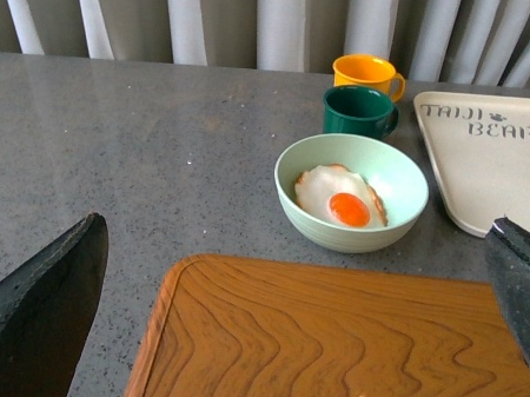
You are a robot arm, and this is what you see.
Lining up the fingers on the wooden board at (246, 331) means moving them 1.1 centimetres left and 21.3 centimetres down.
The remaining forward travel before the fingers are even with the wooden board at (246, 331) is 13.5 centimetres.
